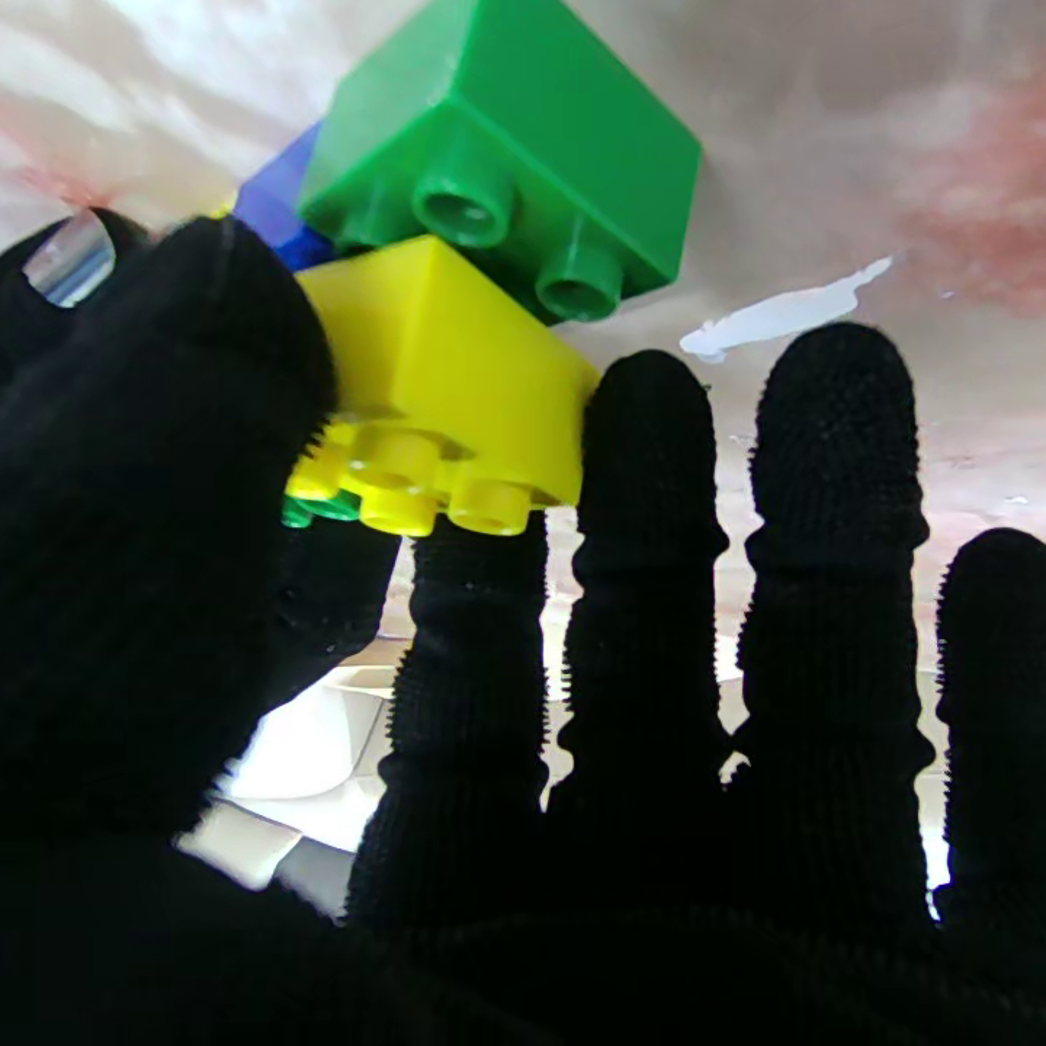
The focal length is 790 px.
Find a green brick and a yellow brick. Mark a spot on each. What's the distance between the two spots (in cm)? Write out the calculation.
Green brick: at (499, 143), depth ≈ 7.8 cm
Yellow brick: at (467, 387), depth ≈ 9.4 cm
Difference in the image plane ≈ 2.2 cm
Depth difference = 9.4 − 7.8 = 1.6 cm
Distance = √(difference in the image plane² + depth difference²) = √(2.2² + 1.6²) = 2.7 cm
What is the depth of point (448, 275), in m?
0.09
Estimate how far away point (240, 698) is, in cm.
6.1
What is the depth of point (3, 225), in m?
0.14
